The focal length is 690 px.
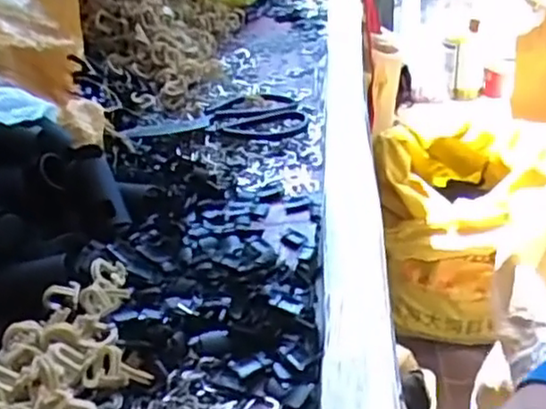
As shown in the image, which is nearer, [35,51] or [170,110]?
[35,51]

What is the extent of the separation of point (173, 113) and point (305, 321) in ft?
1.206

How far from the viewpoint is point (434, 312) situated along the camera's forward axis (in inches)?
52.68

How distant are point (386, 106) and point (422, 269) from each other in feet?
1.510

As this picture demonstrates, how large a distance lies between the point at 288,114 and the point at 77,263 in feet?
1.016

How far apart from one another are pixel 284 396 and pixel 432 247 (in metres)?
0.899

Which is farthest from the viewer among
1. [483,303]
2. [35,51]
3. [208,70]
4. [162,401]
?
[483,303]

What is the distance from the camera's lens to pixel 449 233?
4.068 ft

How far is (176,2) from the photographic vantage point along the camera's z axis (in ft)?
2.963

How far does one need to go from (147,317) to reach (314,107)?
15.73 inches

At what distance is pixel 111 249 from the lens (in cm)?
52.5

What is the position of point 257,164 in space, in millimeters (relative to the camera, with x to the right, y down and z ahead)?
(-15, -38, 665)

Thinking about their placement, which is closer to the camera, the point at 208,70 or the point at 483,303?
the point at 208,70

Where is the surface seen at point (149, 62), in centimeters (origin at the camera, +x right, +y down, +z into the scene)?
(-14.5, -16.8, 80.6)

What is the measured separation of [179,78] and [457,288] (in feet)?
2.472

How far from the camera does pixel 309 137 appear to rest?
709 millimetres

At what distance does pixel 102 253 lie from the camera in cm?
52.2

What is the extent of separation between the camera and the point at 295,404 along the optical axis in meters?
0.397

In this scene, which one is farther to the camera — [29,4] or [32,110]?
[29,4]

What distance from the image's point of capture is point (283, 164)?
66.9cm

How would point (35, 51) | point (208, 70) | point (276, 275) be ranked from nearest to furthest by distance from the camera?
point (276, 275), point (35, 51), point (208, 70)

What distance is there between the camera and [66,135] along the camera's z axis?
1.895 ft

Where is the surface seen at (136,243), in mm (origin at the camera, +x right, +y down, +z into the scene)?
(-109, 31, 544)
